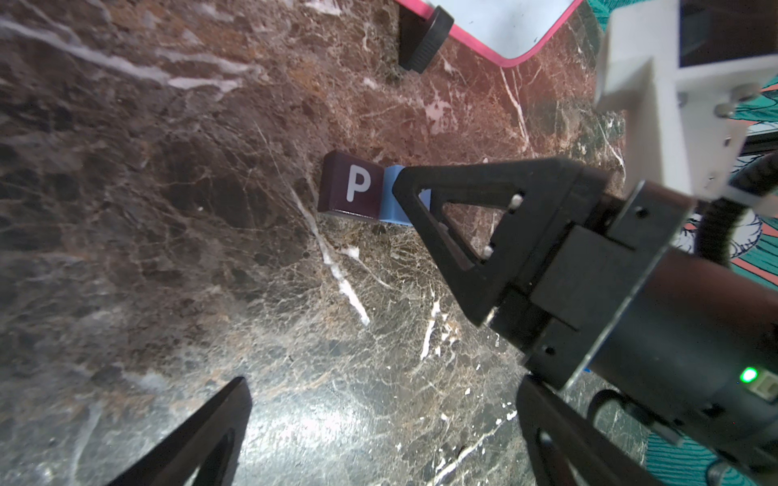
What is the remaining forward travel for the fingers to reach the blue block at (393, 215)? 80 millimetres
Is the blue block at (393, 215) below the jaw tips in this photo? no
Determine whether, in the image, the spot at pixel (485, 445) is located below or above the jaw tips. below
